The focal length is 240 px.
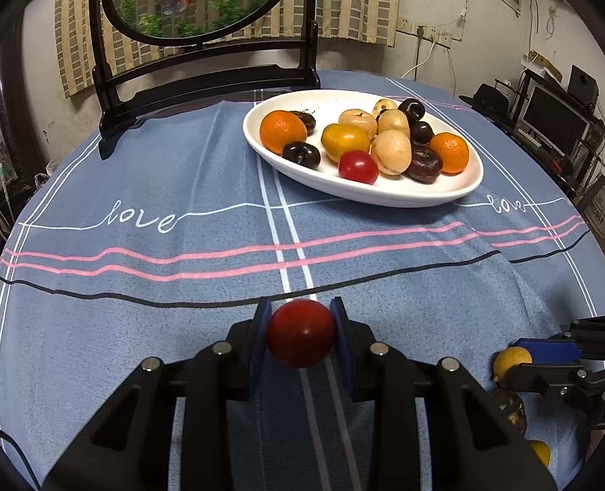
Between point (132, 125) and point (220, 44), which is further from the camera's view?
point (220, 44)

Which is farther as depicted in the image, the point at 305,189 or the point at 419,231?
the point at 305,189

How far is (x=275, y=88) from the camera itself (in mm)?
385

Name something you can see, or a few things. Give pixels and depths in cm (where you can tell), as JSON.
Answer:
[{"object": "monitor", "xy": [552, 119]}, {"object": "white plate", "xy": [396, 189]}, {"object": "red round fruit", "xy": [300, 332], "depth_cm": 9.4}]

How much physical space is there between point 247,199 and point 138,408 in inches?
6.18

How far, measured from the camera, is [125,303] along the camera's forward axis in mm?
116

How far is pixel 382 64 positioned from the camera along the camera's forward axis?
81.2cm

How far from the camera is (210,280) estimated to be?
135 mm

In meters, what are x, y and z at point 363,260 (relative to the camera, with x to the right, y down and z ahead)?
(0.039, 0.009, 0.149)

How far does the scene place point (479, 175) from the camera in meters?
0.166

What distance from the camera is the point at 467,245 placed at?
0.157 m

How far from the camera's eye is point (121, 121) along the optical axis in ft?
0.907

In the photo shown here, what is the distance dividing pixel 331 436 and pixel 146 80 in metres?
1.203

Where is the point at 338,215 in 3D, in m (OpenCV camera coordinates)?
(0.026, -0.022, 0.173)

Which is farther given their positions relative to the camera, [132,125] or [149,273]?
[132,125]

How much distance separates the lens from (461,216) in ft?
0.590

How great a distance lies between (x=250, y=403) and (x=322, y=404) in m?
0.034

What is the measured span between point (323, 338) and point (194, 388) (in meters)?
0.056
